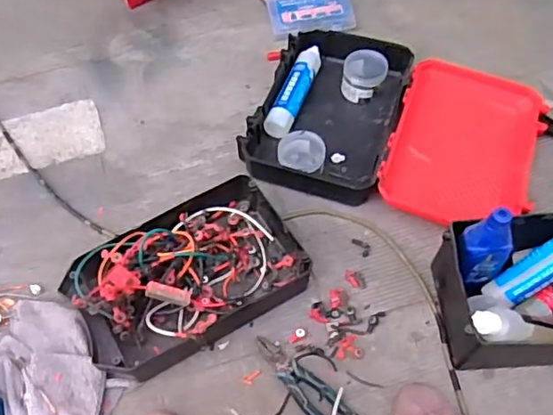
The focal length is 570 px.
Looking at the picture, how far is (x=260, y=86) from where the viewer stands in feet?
3.905

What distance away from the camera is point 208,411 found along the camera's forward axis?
83.1 centimetres

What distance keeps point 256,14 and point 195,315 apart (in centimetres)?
72.7

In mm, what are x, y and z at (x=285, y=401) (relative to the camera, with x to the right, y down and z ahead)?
(13, 288, 835)

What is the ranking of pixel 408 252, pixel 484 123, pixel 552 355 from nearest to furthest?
pixel 552 355 → pixel 408 252 → pixel 484 123

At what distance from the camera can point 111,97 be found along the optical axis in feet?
3.890

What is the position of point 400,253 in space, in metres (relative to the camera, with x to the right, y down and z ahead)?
(0.206, 0.079, 0.975)

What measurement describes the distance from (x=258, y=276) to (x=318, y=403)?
225mm

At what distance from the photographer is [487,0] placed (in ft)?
4.327

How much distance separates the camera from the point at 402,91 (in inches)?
43.96

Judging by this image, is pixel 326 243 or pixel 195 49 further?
pixel 195 49

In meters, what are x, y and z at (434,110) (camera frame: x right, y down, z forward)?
(0.291, -0.177, 1.107)

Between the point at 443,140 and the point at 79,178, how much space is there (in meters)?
0.676

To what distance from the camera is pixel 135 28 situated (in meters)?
1.300

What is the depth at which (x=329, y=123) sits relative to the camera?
3.799 ft

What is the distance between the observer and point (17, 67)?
1230mm

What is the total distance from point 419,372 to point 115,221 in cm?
56.9

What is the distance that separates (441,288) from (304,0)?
0.734 metres

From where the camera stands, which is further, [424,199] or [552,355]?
[424,199]

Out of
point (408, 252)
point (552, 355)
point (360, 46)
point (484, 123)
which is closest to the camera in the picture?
point (552, 355)

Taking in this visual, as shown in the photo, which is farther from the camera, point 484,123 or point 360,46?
point 360,46

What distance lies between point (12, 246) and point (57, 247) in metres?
0.083

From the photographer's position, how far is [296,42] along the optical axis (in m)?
1.194
